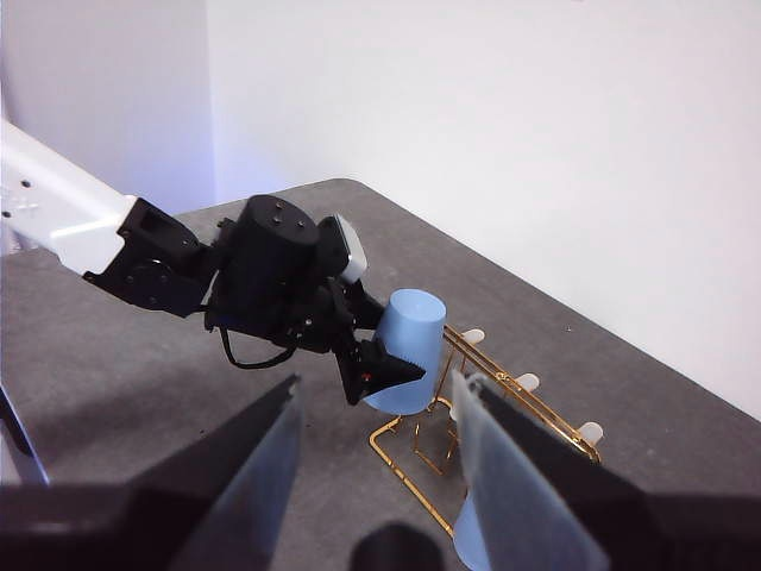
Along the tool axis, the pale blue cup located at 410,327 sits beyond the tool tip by 28.3 cm.
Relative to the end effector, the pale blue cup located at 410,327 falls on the right.
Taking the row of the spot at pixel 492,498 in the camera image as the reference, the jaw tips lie above it.
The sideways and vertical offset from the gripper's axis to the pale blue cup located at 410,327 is 1.7 cm to the right and 11.6 cm down.
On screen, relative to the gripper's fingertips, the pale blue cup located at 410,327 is higher.
